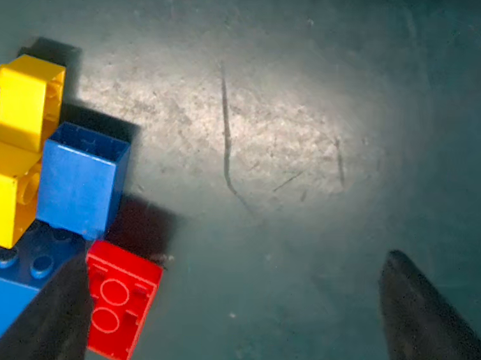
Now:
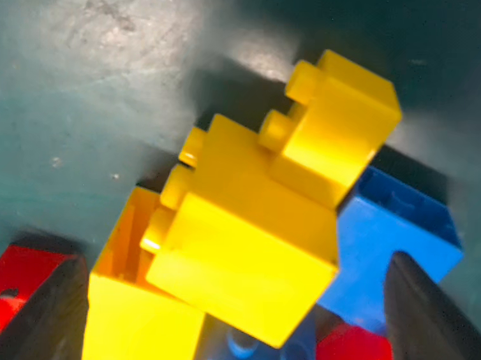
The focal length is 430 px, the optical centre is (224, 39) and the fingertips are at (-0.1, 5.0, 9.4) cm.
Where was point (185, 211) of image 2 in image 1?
out of view
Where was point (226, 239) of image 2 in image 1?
out of view
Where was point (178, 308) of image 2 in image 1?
out of view
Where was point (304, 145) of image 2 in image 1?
[6, 113]
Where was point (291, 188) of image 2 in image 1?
[8, 143]
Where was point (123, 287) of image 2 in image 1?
out of view
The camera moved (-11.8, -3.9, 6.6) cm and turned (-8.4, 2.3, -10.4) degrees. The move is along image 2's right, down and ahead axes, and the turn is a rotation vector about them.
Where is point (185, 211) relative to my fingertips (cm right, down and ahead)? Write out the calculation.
Same point in image 1: out of view, so can't triangulate
Depth ≈ 10.3 cm
Right of the camera ≈ -0.9 cm
Down from the camera ≈ 3.9 cm
Offset = (right, down, depth) - fingertips = (-0.9, 3.9, 10.3) - (-0.1, 5.0, 9.4) = (-0.8, -1.1, 0.9) cm
Between the fingers? maybe
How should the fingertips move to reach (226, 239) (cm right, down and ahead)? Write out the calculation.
Same point in image 1: out of view, so can't triangulate
Depth ≈ 10.3 cm
Right of the camera ≈ 0.1 cm
Down from the camera ≈ 4.5 cm
Offset = (right, down, depth) - fingertips = (0.1, 4.5, 10.3) - (-0.1, 5.0, 9.4) = (0.2, -0.5, 0.9) cm
Between the fingers? maybe
